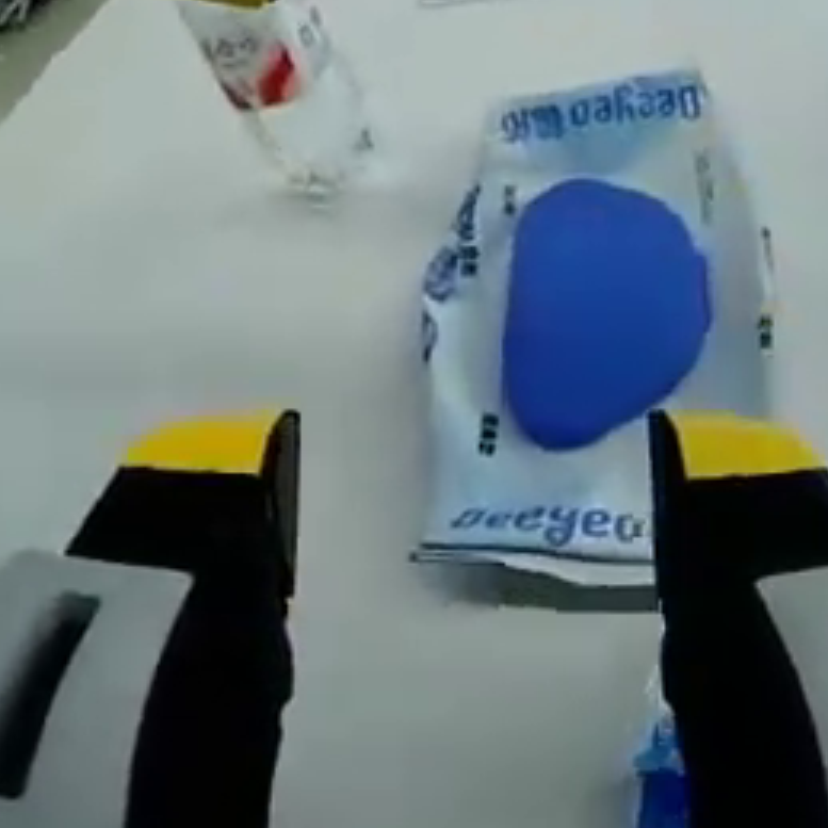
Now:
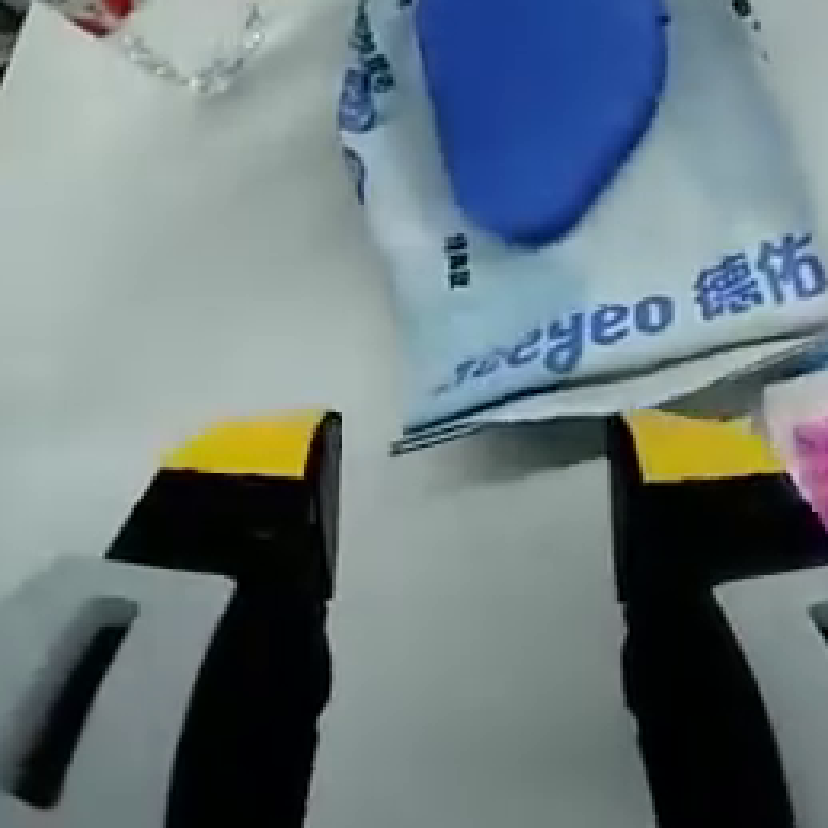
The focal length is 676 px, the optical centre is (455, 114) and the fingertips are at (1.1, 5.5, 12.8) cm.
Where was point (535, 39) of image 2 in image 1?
[608, 298]
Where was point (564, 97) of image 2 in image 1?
[615, 351]
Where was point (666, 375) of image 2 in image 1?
[631, 569]
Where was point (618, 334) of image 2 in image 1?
[601, 532]
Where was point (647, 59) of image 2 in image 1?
[684, 349]
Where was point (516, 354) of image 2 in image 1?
[521, 521]
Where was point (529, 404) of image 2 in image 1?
[524, 558]
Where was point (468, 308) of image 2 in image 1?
[488, 472]
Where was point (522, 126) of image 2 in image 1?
[572, 356]
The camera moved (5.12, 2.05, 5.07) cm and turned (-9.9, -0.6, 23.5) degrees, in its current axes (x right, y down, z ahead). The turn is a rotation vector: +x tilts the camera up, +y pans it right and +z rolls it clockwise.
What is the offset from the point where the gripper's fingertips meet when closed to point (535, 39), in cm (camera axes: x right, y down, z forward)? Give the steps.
Same point in image 1: (608, 298)
Lens distortion: too large to triangulate
Depth ~ 20.0 cm
Right of the camera = (x - centre x) * depth / focal length = (535 - 455) * 20.0 / 676 = 2.4 cm
Down from the camera = (y - centre y) * depth / focal length = (39 - 114) * 20.0 / 676 = -2.2 cm
Offset = (right, down, depth) - fingertips = (2.4, -2.2, 20.0) - (1.1, 5.5, 12.8) = (1.3, -7.7, 7.2) cm
Between the fingers? no
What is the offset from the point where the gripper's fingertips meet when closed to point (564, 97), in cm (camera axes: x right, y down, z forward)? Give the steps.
Same point in image 1: (615, 351)
Lens distortion: too large to triangulate
Depth ~ 18.7 cm
Right of the camera = (x - centre x) * depth / focal length = (564 - 455) * 18.7 / 676 = 3.0 cm
Down from the camera = (y - centre y) * depth / focal length = (97 - 114) * 18.7 / 676 = -0.5 cm
Offset = (right, down, depth) - fingertips = (3.0, -0.5, 18.7) - (1.1, 5.5, 12.8) = (1.9, -6.0, 5.9) cm
Between the fingers? no
